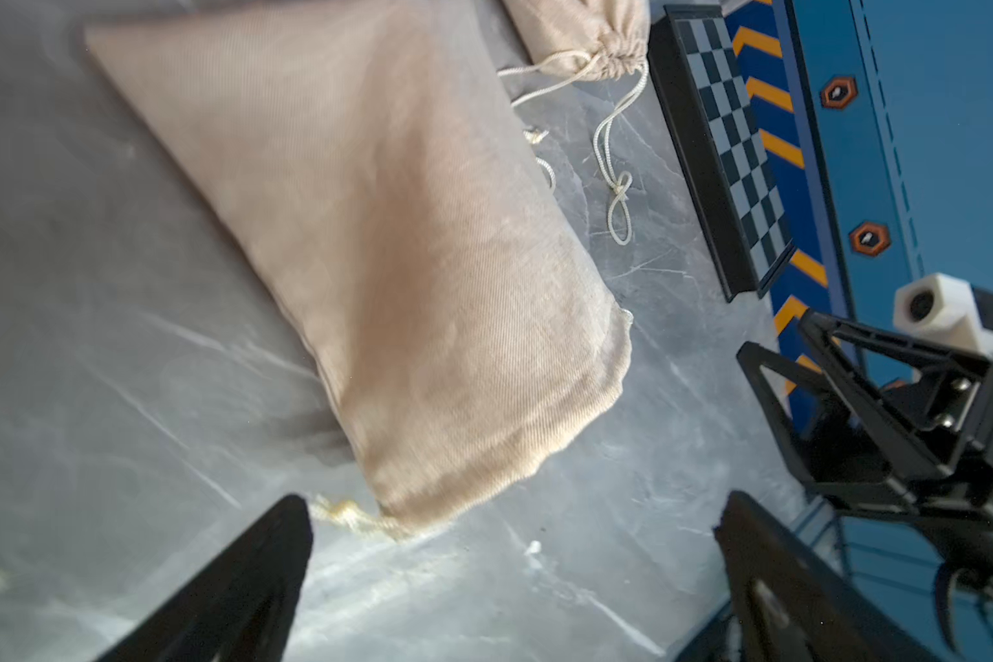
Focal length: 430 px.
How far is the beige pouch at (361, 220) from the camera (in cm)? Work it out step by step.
Actual span ~ 14.3 cm
Opposite edges: (263, 280), (519, 124)
Apparent span = sqrt((519 - 263)**2 + (280 - 124)**2) = 300 px
Depth = focal length * actual span / apparent span = 430 * 14.3 / 300 = 20.5 cm
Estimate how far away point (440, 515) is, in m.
0.183
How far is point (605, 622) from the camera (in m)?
0.320
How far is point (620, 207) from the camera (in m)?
0.413
